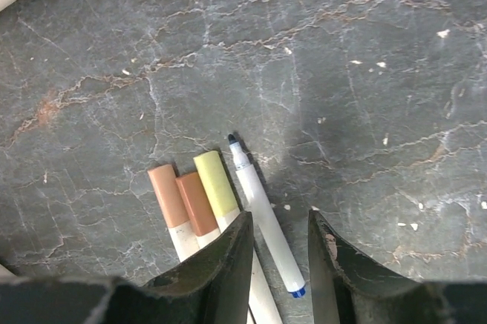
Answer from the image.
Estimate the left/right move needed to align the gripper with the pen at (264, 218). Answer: 0.8cm to the left
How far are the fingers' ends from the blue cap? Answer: approximately 4.5cm
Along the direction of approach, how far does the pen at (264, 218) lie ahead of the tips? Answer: approximately 0.6cm
